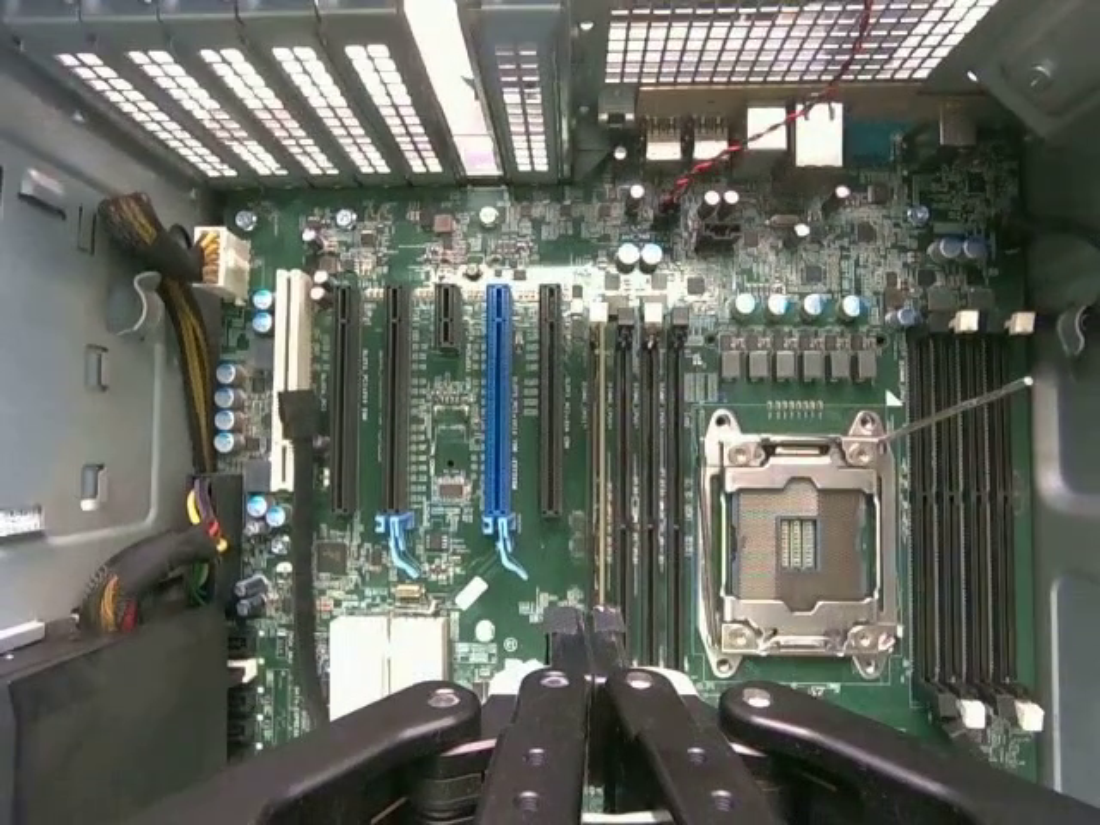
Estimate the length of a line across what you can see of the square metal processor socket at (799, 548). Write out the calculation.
Physical size: about 8.4 cm
Endpoints: (798, 654), (801, 434)
Apparent size = sqrt((801 - 798)^2 + (654 - 434)^2) = 220 px
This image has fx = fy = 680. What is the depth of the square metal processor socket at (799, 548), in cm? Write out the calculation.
Depth = focal length * physical size / apparent size = 680 * 8.4 / 220 = 26.0 cm
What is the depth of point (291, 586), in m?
0.27
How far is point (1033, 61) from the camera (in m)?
0.20
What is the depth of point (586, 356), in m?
0.27
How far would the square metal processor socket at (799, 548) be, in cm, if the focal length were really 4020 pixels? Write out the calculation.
Depth = focal length * physical size / apparent size = 4020 * 8.4 / 220 = 153.5 cm
